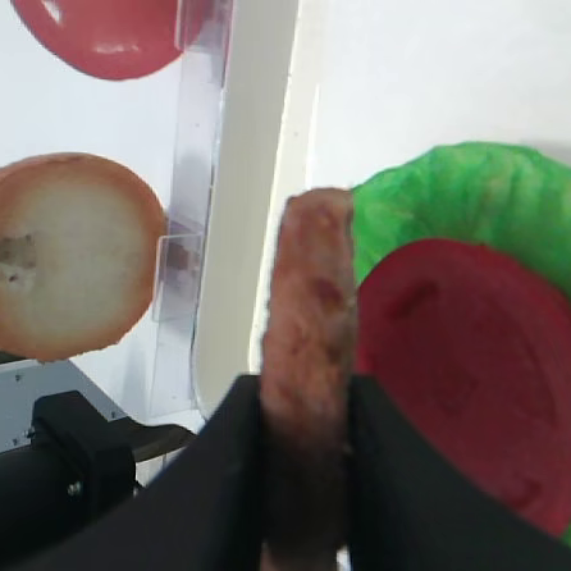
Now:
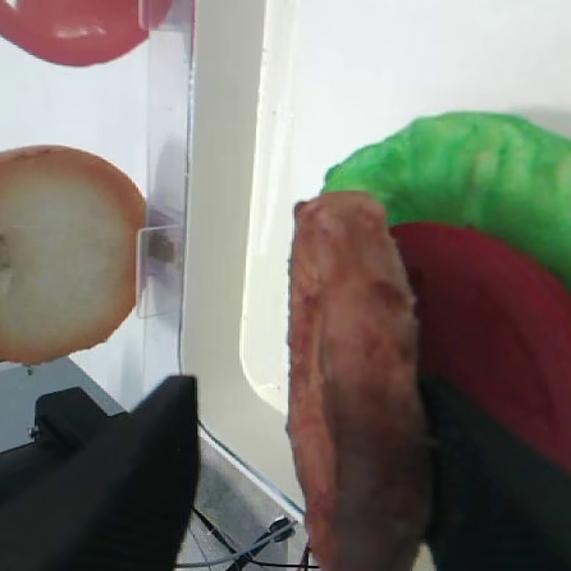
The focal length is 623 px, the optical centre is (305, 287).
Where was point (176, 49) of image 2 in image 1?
[203, 69]
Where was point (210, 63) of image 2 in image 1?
[240, 85]
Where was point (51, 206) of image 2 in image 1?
[77, 211]
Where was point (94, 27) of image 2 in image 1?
[129, 44]
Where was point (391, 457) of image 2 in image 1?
moved
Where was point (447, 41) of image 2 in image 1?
[464, 77]
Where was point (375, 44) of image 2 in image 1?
[397, 76]
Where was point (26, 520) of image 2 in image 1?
on the gripper
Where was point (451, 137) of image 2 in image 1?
[468, 163]
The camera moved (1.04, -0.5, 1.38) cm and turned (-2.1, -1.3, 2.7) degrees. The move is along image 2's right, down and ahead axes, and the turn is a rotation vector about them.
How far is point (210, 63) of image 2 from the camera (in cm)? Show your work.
Match in image 1: (240, 85)
Lens distortion: small
With the camera's turn undone = (240, 85) rotated by (2.1, 1.3, -2.7) degrees = (243, 63)
Parallax in x = 243 - 210 = 33 px
Pixels from centre = 243 - 305 = -62 px
Depth = (focal length * move right - pixels from centre * move ahead) / parallax = (623 * 1.04 - (-62) * 1.38) / 33 = (647.92 - (-85.56)) / 33 = 733.48 / 33 = 22.2 cm
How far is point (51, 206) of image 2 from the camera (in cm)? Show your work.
Match in image 1: (77, 211)
Lens distortion: small
With the camera's turn undone = (77, 211) rotated by (2.1, 1.3, -2.7) degrees = (88, 199)
Parallax in x = 88 - 51 = 37 px
Pixels from centre = 88 - 305 = -217 px
Depth = (focal length * move right - pixels from centre * move ahead) / parallax = (623 * 1.04 - (-217) * 1.38) / 37 = (647.92 - (-299.46)) / 37 = 947.38 / 37 = 25.6 cm
